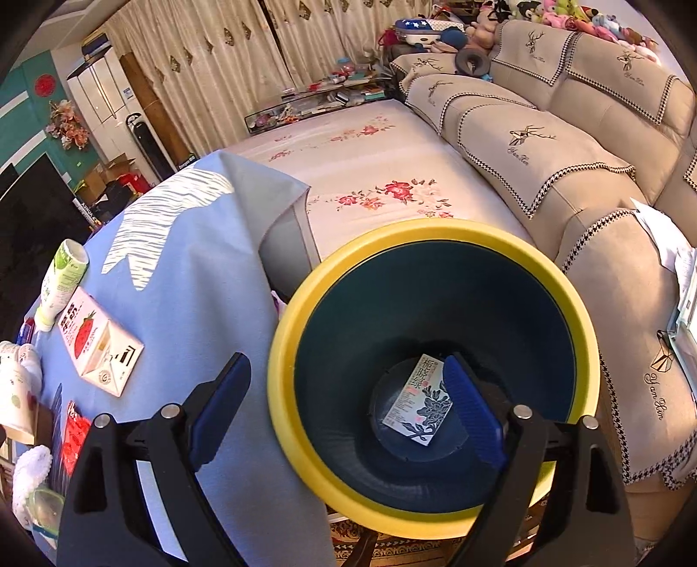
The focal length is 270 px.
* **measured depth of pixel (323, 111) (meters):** 1.832
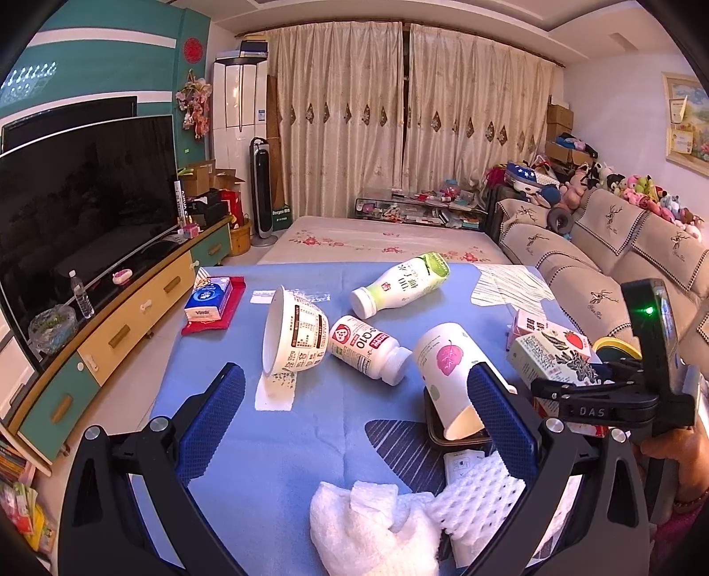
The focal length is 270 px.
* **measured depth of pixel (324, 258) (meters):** 1.734
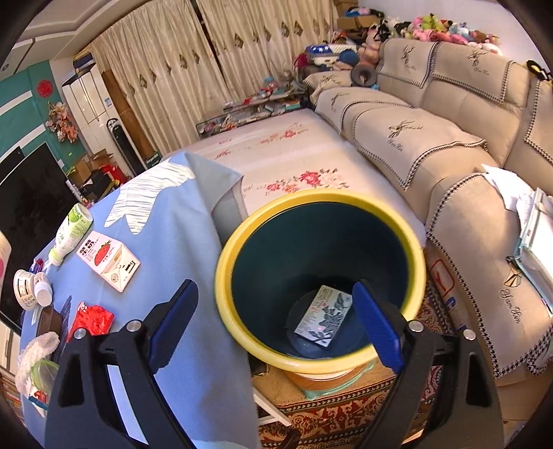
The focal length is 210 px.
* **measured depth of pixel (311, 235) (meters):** 0.327
